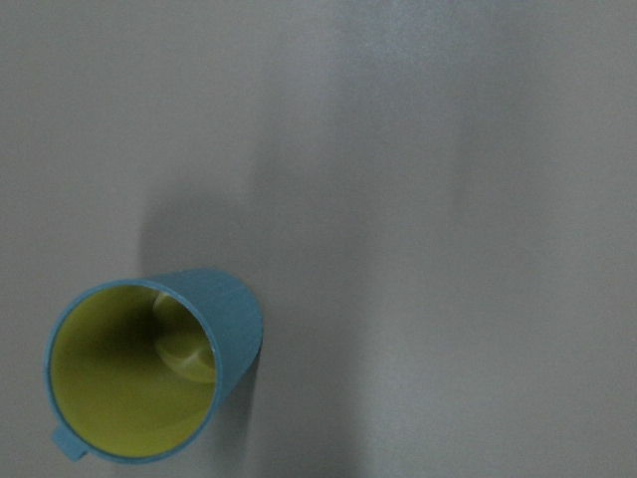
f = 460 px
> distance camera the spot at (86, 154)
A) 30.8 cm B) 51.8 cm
A) 30.8 cm
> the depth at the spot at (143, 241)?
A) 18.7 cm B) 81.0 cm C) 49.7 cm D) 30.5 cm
D) 30.5 cm
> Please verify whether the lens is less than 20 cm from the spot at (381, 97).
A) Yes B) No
B) No
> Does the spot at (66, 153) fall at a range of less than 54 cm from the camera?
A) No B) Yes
B) Yes
